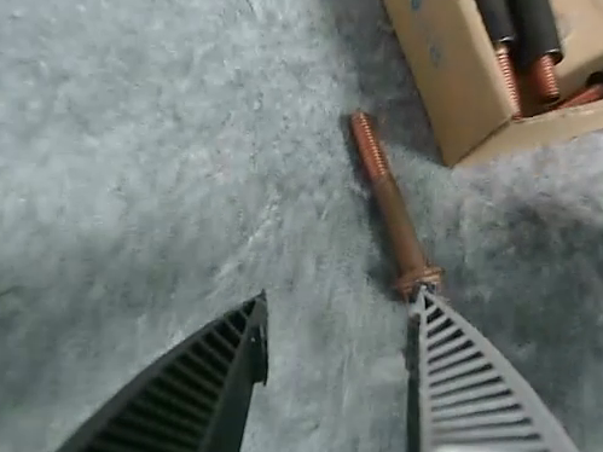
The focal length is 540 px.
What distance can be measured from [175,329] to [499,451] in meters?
0.135

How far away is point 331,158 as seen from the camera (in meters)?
0.216

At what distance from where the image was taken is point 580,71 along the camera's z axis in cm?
23.5

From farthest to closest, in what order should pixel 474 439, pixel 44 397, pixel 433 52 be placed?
pixel 433 52, pixel 44 397, pixel 474 439

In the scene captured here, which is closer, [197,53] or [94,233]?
[94,233]

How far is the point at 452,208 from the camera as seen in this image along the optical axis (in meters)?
0.214

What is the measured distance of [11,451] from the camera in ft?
0.585

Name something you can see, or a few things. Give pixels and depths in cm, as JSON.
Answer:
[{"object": "bolt", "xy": [393, 210], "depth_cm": 20.3}]

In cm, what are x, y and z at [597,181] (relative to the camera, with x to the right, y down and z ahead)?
(12.0, -1.8, 22.1)

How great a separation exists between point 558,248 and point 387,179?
73 mm

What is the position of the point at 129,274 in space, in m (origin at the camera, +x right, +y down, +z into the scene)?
(-0.062, 0.018, 0.197)

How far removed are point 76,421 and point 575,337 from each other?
7.08 inches

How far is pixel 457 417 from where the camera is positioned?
3.48 inches

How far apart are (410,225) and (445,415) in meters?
0.119

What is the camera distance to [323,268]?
203 millimetres

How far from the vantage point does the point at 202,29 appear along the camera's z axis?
22.9 centimetres

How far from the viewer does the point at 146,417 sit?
91 mm

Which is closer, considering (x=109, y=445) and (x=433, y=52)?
(x=109, y=445)
